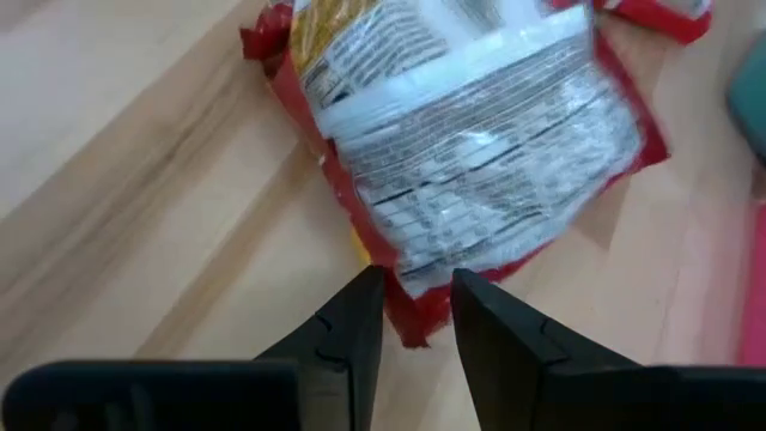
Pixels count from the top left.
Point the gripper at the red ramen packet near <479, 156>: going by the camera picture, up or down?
Up

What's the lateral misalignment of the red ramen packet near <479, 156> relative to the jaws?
1.6 cm to the right

